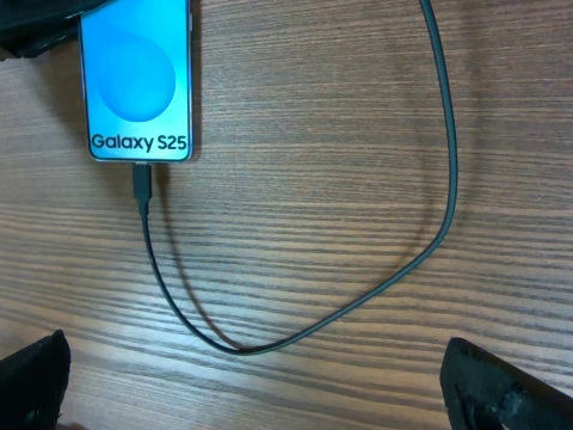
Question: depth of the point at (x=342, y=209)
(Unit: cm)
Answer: 23.2 centimetres

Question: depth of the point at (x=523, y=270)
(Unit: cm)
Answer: 21.1 centimetres

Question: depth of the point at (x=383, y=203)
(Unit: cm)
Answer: 22.4 centimetres

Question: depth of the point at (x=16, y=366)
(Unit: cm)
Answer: 7.1 centimetres

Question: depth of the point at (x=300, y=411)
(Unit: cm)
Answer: 27.2 centimetres

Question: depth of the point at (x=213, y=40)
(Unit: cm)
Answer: 23.2 centimetres

